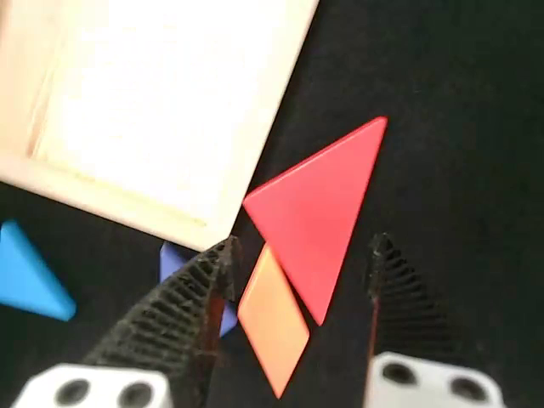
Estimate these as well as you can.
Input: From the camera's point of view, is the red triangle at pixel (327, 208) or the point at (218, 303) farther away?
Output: red triangle at pixel (327, 208)
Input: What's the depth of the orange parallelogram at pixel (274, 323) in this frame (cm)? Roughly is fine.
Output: 17
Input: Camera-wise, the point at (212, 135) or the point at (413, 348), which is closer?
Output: point at (413, 348)
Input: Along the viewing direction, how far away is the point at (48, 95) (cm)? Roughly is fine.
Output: 16
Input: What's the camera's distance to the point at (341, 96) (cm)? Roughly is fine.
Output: 16
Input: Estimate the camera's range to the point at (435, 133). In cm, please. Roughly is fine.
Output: 17
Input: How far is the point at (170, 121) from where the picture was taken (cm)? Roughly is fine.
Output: 16
